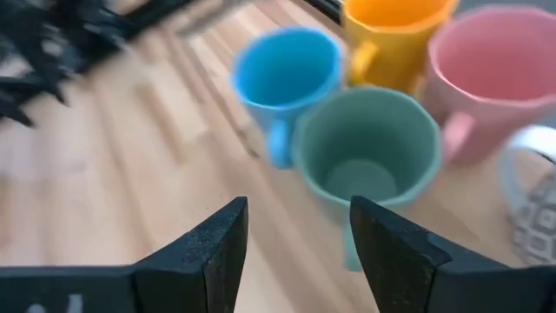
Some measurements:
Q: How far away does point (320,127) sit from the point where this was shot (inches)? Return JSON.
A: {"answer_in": 8.0}
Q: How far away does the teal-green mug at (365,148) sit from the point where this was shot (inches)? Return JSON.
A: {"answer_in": 9.4}
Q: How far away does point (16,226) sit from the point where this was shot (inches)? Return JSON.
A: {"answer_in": 15.5}
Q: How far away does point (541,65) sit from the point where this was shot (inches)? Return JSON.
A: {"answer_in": 7.6}
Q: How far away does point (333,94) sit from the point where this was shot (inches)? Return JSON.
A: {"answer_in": 7.8}
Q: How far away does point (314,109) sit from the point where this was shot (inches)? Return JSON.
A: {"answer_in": 7.6}
